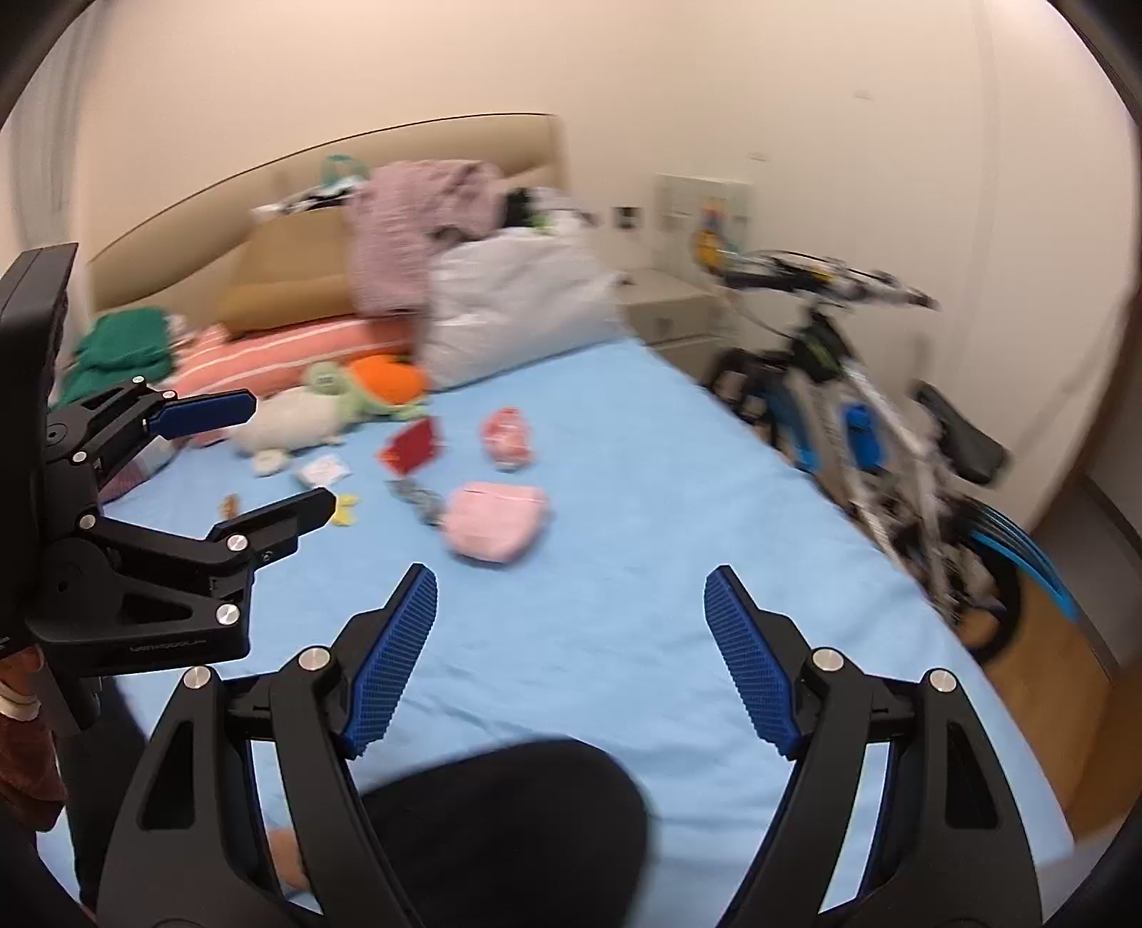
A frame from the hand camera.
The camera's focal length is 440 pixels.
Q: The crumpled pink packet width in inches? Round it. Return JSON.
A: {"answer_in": 3}
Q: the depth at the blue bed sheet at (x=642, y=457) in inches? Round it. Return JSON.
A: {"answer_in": 27}
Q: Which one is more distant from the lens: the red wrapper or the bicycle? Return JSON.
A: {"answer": "bicycle"}
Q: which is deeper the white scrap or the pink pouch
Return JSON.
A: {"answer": "white scrap"}
